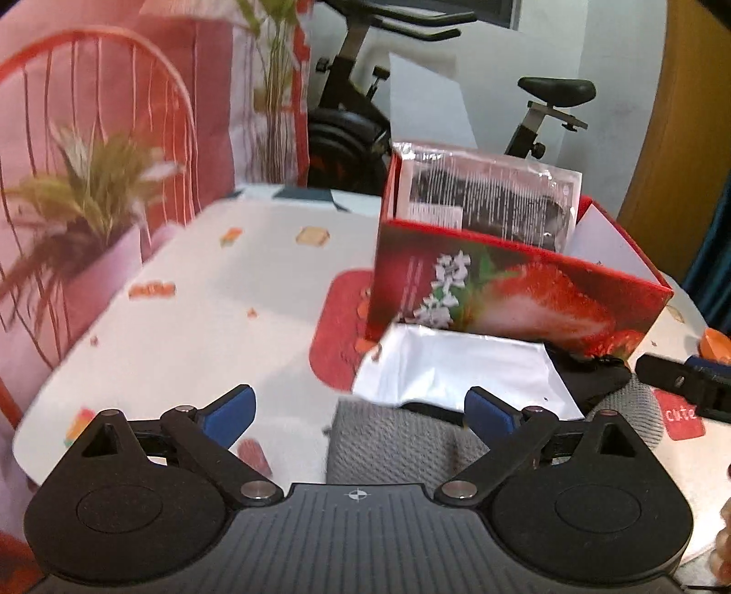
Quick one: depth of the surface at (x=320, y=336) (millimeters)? The depth is 327 mm.
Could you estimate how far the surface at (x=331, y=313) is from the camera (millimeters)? Estimated at 352 mm.
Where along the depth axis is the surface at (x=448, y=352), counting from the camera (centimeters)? Its depth is about 25.1 cm.
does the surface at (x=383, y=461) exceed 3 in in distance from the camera yep
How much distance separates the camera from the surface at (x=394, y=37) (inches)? 36.2 in or so.
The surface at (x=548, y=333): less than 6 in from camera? nope
